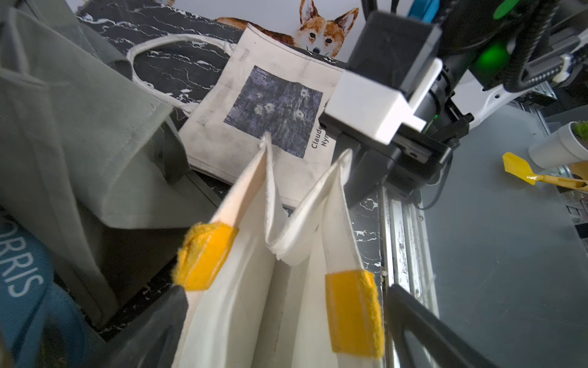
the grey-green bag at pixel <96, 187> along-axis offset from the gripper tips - 0.06 m.
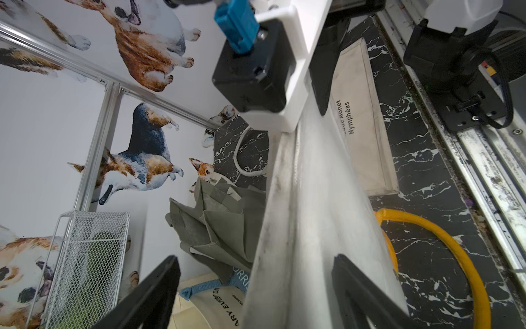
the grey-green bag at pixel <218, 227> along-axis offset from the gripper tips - 0.22 m.
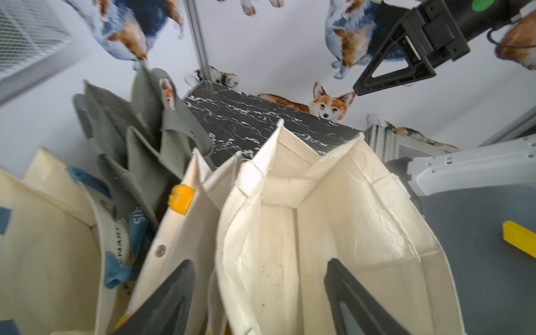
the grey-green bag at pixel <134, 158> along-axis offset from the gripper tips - 0.17 m.
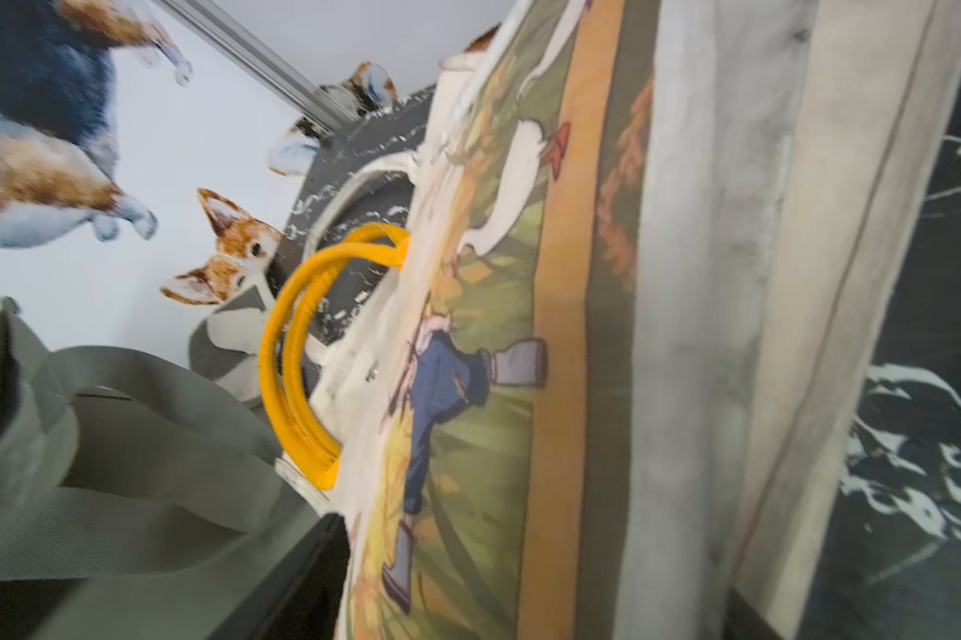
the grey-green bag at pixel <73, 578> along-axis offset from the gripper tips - 0.07 m.
